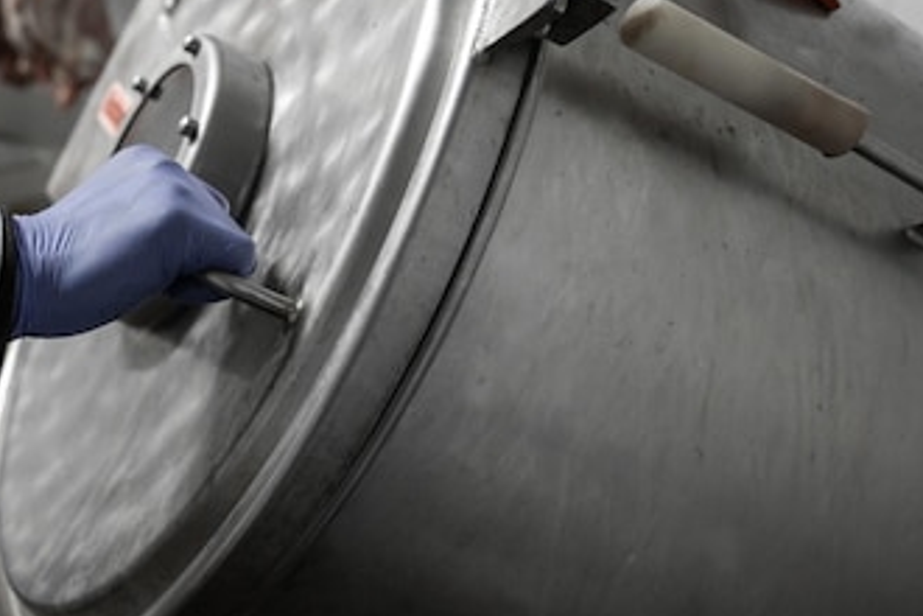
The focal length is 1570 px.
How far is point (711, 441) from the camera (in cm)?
77.3
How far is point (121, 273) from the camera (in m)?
0.861
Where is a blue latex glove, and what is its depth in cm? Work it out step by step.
Position in the image: (124, 245)
Edge pixels: (18, 287), (225, 203)
Span in pixels = √((225 − 18)² + (287 − 203)²) = 223 px
Actual span ≈ 12.4 cm
Depth = focal length × actual span ÷ span in pixels = 1570 × 12.4 ÷ 223 = 87.3 cm
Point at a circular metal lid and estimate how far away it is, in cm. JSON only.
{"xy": [325, 211], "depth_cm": 84.4}
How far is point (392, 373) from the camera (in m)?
0.743
